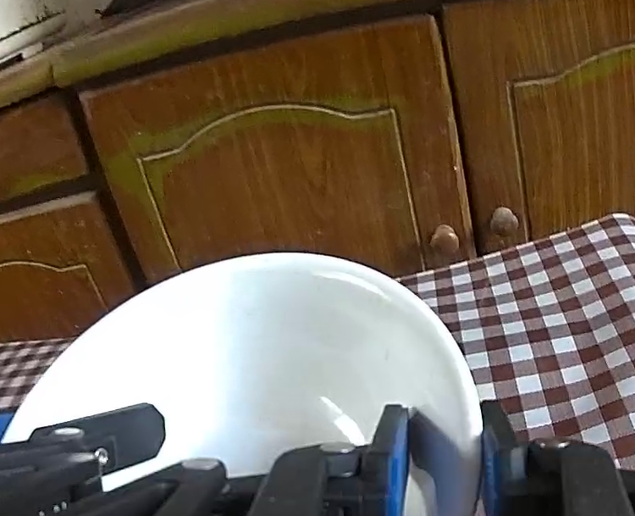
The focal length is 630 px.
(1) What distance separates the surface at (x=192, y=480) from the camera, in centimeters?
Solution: Around 9 cm.
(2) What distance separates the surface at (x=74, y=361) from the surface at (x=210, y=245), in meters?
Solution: That's roughly 0.49 m.
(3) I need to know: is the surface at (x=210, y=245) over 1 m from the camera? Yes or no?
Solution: No
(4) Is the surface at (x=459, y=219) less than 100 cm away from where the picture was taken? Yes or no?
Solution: Yes
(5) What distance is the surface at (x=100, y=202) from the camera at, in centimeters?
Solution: The surface at (x=100, y=202) sits about 68 cm away.
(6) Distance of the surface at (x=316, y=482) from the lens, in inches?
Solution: Depth: 3 in.
